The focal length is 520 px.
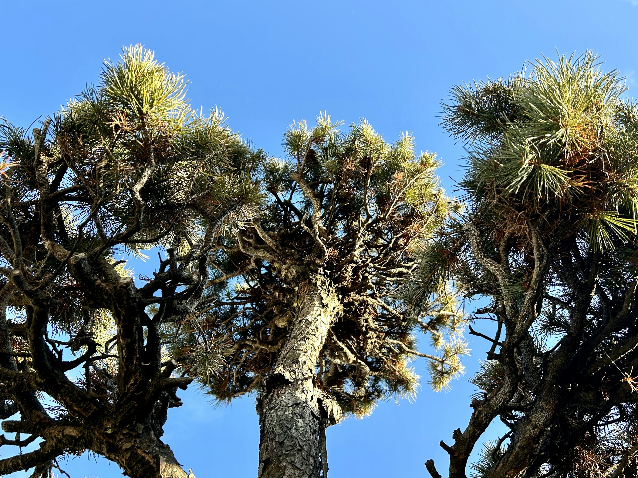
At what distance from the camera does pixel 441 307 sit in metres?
5.98

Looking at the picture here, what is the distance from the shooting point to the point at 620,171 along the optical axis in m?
2.93

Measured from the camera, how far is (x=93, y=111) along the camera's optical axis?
10.9 feet

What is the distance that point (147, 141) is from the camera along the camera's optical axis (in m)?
3.22

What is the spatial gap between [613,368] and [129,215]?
3.40 metres

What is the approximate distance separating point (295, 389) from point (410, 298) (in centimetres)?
129

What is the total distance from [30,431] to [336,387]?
3.22 meters

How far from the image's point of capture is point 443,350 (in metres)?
6.02

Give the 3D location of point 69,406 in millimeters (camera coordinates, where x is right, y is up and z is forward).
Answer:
(-1336, -896, 2744)

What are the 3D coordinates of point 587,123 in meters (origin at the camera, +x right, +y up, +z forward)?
(1.47, 0.63, 2.87)

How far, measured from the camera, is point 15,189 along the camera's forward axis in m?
3.37

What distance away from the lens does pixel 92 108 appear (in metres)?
3.31

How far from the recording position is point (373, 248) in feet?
17.5

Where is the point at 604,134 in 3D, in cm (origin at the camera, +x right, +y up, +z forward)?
(161, 59, 295)

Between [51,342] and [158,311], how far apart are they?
70cm

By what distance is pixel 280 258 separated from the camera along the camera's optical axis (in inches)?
198

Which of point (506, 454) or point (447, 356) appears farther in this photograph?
point (447, 356)

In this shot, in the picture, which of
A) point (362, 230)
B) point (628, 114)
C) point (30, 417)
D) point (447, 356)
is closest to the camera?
point (30, 417)

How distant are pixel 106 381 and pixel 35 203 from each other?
4.22 feet

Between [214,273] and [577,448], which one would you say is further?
[214,273]

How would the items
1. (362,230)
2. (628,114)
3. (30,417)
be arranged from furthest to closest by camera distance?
(362,230)
(628,114)
(30,417)

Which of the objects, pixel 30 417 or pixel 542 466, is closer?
pixel 30 417

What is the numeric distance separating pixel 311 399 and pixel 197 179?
169 centimetres
